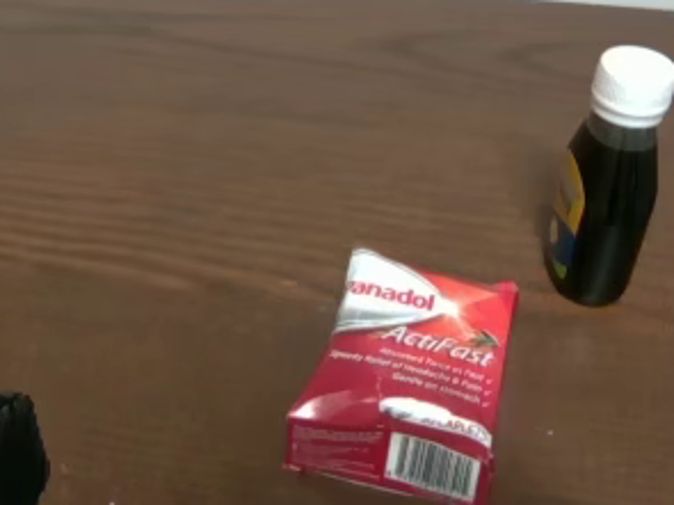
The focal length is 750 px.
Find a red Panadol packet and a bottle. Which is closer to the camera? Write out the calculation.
Red Panadol packet: at (394, 417), depth ≈ 24.1 cm
Bottle: at (611, 172), depth ≈ 28.7 cm
Comparison: 24.1 < 28.7
Closer: red Panadol packet
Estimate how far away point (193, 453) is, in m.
0.266
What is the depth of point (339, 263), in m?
0.347
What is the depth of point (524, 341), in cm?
31.4
